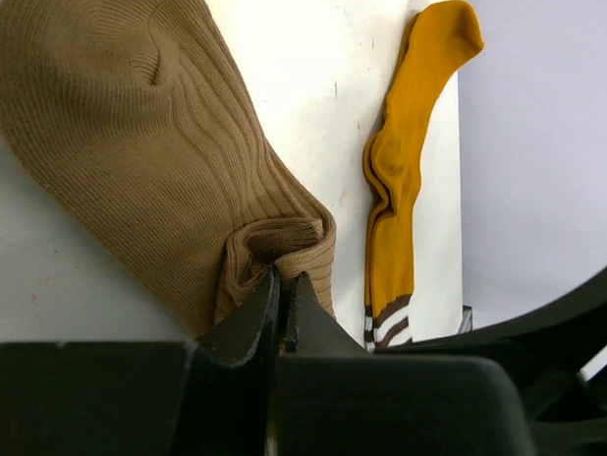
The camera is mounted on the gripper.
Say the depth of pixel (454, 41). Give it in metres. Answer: approx. 0.324 m
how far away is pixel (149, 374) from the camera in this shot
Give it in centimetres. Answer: approx. 3.2 cm
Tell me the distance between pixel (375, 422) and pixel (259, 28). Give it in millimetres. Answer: approx. 174 mm
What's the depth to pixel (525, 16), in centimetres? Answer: approx. 41.7 cm
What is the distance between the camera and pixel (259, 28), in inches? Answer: approx. 6.6 in
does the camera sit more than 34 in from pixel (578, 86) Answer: no
